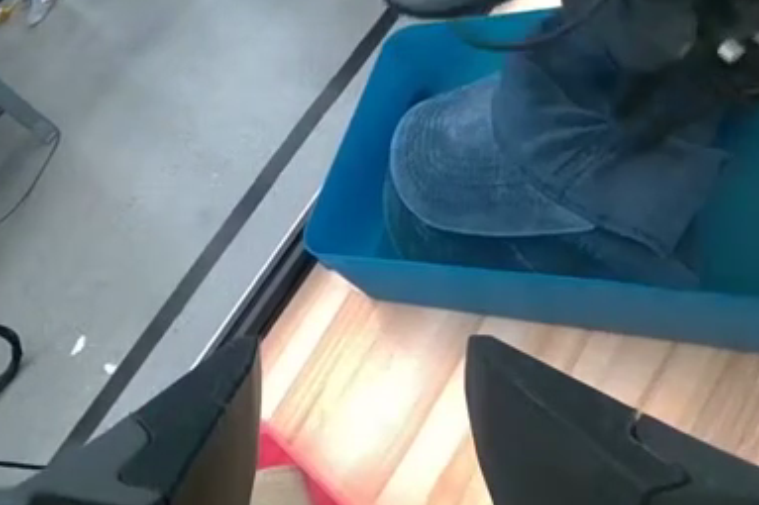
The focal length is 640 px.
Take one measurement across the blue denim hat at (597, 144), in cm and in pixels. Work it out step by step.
Actual size ≈ 17.9 cm
Edges: (400, 122), (723, 158)
Apparent size = √((723 − 400)² + (158 − 122)²) = 325 px
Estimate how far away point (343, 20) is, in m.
2.10
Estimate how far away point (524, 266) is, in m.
0.34
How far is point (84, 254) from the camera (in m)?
2.06
